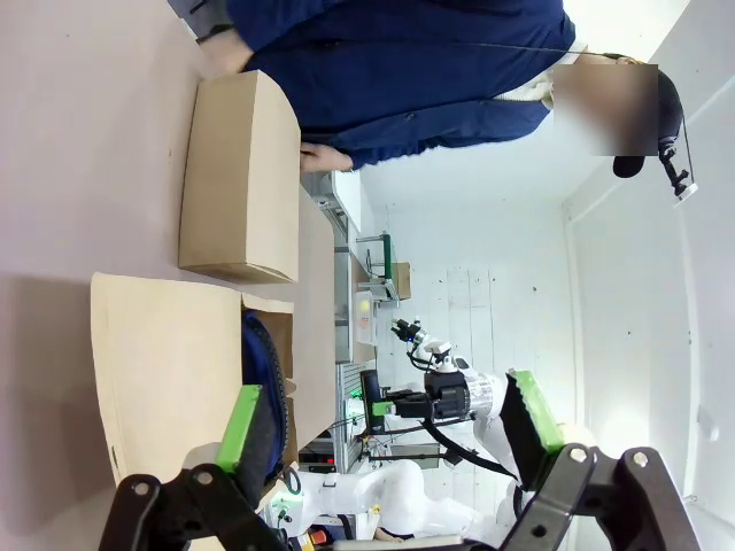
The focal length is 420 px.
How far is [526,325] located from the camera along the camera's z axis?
141.57 inches

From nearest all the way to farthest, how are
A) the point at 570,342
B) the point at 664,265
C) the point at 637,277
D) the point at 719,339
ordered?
1. the point at 719,339
2. the point at 664,265
3. the point at 637,277
4. the point at 570,342

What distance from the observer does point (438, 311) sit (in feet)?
12.352

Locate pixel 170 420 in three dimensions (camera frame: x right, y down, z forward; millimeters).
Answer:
(-145, 102, 272)

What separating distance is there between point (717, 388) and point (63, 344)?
2.331m

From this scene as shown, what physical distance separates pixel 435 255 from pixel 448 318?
1.970 ft

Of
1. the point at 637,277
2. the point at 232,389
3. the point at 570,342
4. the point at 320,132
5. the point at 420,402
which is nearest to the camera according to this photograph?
the point at 232,389

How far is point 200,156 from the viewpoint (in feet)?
1.461

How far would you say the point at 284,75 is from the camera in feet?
2.351

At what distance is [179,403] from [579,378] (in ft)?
12.168

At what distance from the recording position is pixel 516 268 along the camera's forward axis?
146.23 inches

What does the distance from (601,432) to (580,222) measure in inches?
72.07

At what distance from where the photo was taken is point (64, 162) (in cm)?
26.0

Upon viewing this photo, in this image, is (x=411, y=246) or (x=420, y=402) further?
(x=411, y=246)

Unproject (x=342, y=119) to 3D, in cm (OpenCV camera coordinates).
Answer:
(-4.9, -32.3, 78.8)

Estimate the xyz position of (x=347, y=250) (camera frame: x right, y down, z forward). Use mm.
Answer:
(-102, -159, 2141)

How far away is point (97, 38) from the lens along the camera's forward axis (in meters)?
0.272

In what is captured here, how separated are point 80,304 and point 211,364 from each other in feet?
0.415

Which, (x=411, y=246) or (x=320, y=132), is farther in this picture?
(x=411, y=246)

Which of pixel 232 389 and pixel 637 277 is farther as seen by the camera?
pixel 637 277

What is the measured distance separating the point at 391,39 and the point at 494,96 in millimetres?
229

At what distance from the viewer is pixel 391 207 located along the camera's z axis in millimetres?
4000

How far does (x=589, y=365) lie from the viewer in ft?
10.153
